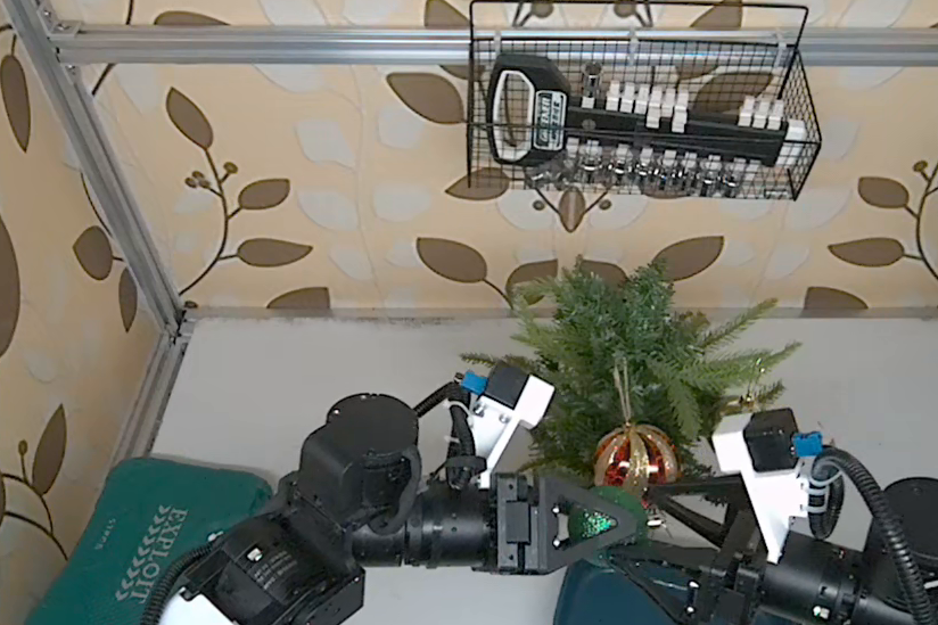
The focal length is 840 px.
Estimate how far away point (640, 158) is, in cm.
88.9
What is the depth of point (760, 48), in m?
0.923
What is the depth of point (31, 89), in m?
0.946
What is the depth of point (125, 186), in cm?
110.3
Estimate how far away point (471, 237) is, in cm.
117.0
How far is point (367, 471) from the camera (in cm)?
49.5
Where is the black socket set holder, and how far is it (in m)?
(642, 133), 0.851 m
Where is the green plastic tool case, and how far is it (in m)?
(147, 517), 0.964 m
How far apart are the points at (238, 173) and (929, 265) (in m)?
0.970
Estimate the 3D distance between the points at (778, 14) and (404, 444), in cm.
71.5
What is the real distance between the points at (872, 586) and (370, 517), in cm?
30.3
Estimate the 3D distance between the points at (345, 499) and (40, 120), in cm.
75.7
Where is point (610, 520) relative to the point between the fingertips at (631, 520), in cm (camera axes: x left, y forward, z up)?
1.8, -3.3, 0.5
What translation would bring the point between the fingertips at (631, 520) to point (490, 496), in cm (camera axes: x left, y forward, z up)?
10.1, -4.0, 2.2
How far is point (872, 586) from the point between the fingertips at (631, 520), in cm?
17.1
